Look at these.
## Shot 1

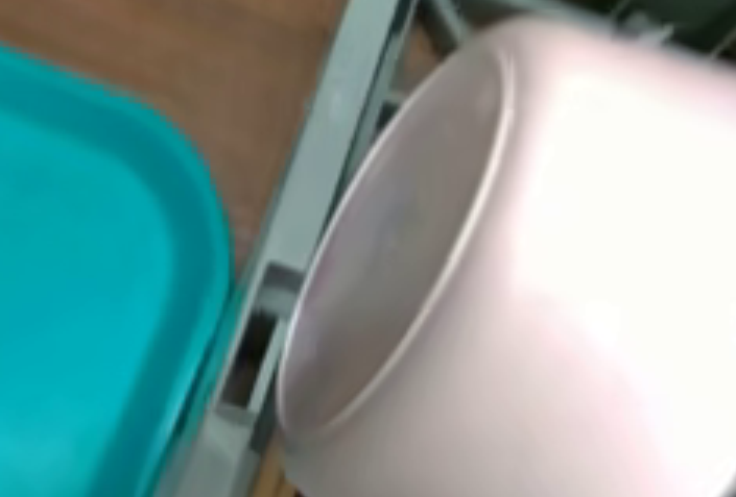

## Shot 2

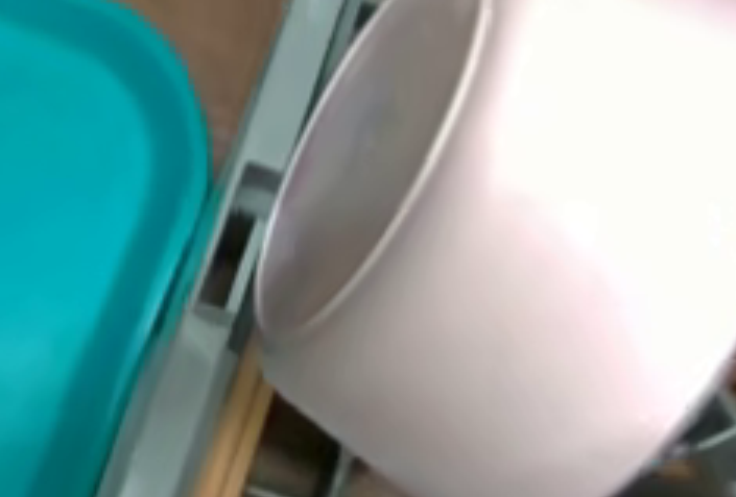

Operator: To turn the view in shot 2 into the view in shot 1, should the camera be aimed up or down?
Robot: Up.
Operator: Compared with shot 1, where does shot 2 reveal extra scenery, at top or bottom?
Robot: Bottom.
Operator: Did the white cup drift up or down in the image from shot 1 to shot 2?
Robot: Up.
